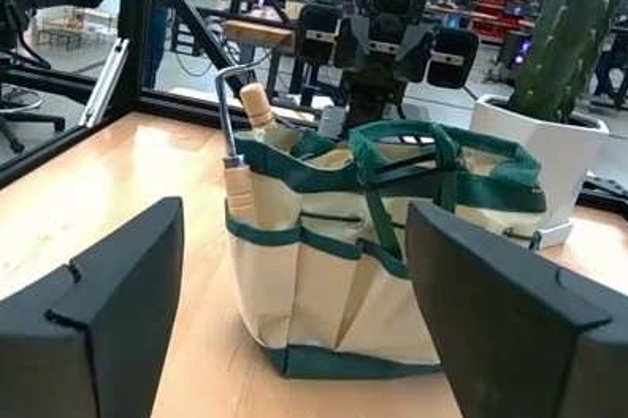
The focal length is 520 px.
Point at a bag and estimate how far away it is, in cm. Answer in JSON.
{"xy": [329, 311], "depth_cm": 31.7}
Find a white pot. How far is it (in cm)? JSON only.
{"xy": [562, 144], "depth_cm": 51.4}
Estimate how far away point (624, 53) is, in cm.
500.9
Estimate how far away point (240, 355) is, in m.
0.34
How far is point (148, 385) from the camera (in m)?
0.08
